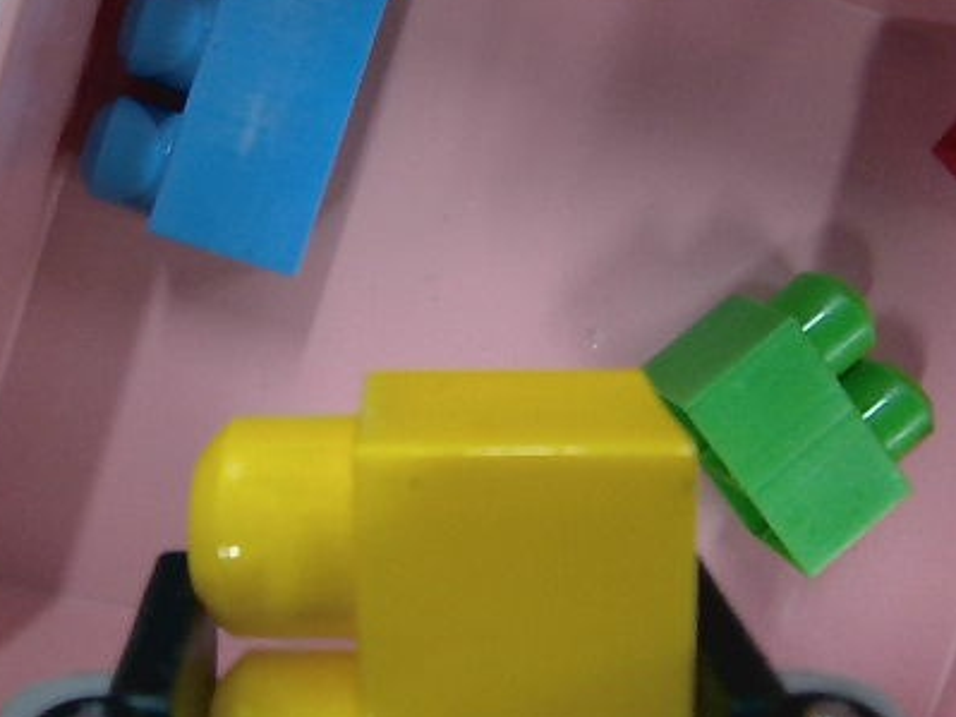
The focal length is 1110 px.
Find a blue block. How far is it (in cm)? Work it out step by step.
Pixel: (269, 49)
Edge pixels: (131, 11), (358, 86)
Apparent size = sqrt((358 - 131)^2 + (86 - 11)^2) = 239 px
Real size: about 5.6 cm
Distance from the camera = focal length * real size / apparent size = 1110 * 5.6 / 239 = 26.0 cm
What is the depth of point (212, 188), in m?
0.261
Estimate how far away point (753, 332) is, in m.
0.294
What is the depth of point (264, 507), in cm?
12.9
